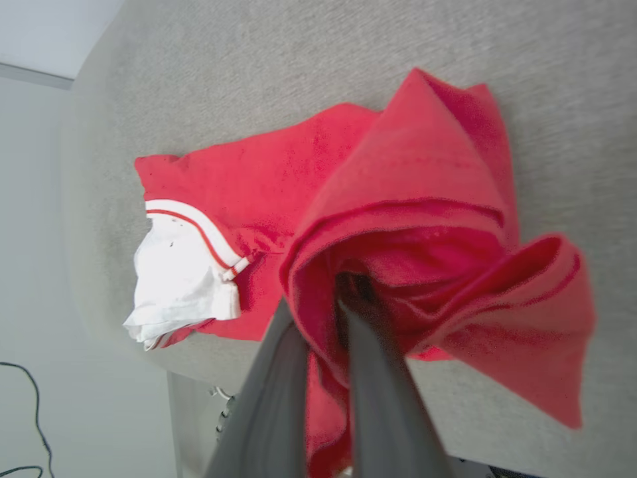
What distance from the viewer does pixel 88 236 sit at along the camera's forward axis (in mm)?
512

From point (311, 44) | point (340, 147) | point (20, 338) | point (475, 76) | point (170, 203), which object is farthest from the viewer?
point (20, 338)

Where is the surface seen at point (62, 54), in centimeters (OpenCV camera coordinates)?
(-61.9, -44.6, 76.1)

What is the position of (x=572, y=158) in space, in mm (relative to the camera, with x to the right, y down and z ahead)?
(104, -33, 128)

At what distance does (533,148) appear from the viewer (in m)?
0.14

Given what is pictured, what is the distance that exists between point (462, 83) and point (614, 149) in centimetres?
6.8

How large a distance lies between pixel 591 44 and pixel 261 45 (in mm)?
199

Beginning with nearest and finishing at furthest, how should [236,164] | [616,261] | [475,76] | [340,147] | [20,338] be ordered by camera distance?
[616,261] → [475,76] → [340,147] → [236,164] → [20,338]

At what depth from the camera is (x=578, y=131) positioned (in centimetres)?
12.6

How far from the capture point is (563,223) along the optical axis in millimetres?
132

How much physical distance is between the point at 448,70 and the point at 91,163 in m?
0.53

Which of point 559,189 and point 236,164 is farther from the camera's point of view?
point 236,164

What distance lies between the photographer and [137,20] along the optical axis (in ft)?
1.31

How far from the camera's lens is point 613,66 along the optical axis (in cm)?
11.7

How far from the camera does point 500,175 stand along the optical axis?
134 millimetres

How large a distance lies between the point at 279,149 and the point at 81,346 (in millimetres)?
890

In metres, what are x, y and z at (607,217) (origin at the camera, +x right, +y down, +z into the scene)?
(0.115, -0.009, 0.123)

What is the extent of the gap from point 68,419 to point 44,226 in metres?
0.47

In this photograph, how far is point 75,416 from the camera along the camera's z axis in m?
0.78

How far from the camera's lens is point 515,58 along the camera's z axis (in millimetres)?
136

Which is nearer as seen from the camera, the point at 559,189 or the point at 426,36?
the point at 559,189

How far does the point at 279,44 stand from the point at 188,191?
13.7cm

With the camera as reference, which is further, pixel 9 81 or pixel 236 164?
pixel 9 81
